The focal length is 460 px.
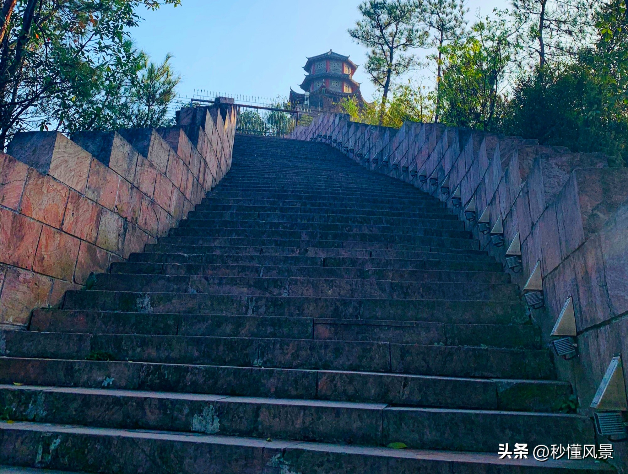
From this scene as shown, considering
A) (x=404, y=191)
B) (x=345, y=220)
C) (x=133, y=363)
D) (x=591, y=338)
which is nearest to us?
(x=591, y=338)

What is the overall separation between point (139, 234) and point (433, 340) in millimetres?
4399

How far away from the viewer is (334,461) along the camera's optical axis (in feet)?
8.57

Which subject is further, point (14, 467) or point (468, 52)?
point (468, 52)

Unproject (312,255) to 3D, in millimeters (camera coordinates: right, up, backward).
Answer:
(-19, -247, -6211)

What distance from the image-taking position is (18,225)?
427cm

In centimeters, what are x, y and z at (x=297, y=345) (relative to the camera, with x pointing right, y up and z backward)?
(-14, -91, -385)

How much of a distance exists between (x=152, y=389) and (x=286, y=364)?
1044 mm

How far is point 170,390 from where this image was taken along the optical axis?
346cm

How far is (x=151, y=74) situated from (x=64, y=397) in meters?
16.3

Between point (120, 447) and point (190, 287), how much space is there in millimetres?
2527

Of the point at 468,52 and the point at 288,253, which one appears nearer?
the point at 288,253

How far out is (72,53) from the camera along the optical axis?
23.7 feet

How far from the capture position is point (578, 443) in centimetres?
286

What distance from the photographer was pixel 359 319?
14.4 ft

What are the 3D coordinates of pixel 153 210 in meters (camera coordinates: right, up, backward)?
(-2.41, 0.39, -6.92)

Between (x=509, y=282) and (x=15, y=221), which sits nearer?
(x=15, y=221)

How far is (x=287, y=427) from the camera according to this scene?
2984mm

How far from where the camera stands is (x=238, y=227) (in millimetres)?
7445

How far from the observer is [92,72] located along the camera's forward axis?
7344 millimetres

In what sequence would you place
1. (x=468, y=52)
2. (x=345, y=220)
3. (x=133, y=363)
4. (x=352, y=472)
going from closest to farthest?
(x=352, y=472)
(x=133, y=363)
(x=345, y=220)
(x=468, y=52)

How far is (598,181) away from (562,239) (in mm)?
529

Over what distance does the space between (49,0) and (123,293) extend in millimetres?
5989
